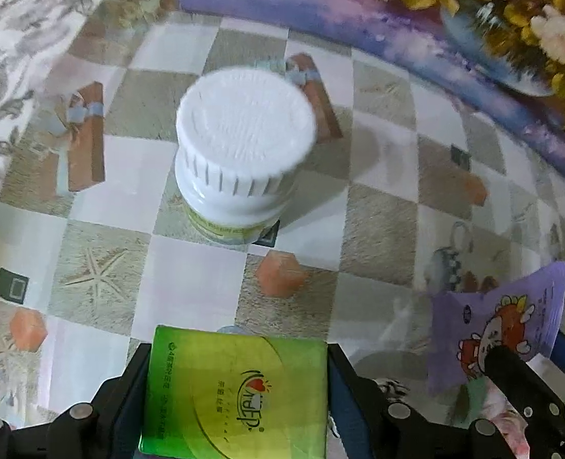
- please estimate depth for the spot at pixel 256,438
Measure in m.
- Approx. 0.085 m
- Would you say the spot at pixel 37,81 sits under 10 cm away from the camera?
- No
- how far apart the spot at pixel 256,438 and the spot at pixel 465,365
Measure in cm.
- Approx. 11.3 cm
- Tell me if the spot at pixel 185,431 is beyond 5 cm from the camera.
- Yes
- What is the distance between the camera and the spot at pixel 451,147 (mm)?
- Approx. 259 mm
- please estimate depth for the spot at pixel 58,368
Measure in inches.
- Approx. 5.9 in
